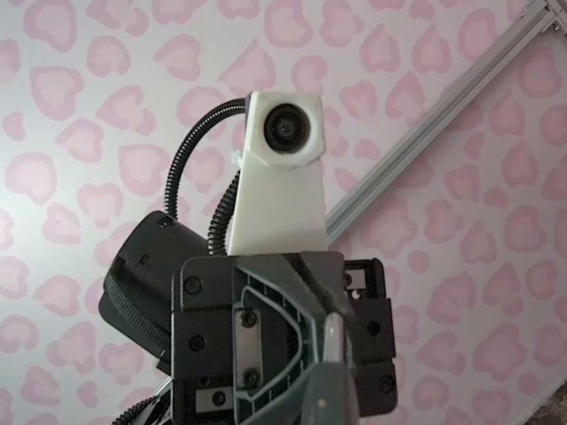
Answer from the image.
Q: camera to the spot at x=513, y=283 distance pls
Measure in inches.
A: 27.8
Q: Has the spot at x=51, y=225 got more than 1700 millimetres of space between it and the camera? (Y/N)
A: N
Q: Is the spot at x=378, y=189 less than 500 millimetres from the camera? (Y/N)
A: N
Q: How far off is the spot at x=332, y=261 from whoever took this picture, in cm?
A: 19.5
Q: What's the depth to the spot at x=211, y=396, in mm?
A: 208
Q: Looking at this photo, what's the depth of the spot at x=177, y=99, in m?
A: 0.676
